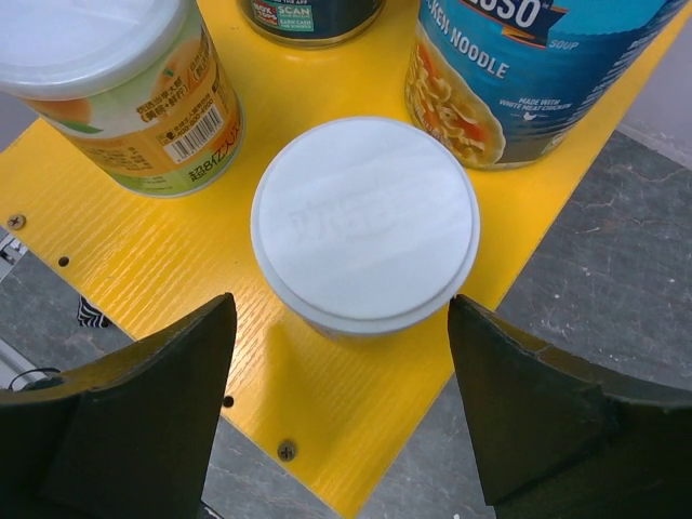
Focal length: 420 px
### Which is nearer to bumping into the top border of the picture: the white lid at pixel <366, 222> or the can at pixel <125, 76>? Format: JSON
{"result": "the can"}

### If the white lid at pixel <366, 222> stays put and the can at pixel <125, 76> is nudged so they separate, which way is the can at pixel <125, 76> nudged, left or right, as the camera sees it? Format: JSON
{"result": "left"}

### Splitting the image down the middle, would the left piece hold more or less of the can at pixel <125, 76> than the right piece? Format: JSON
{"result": "more"}

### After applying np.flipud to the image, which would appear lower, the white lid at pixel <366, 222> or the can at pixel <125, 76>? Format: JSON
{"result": "the can"}

